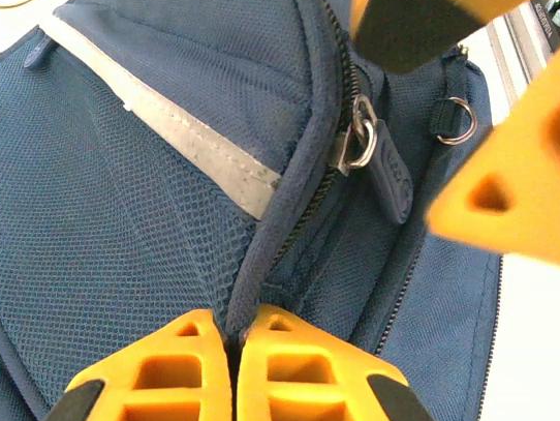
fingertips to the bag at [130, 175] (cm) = 6.0
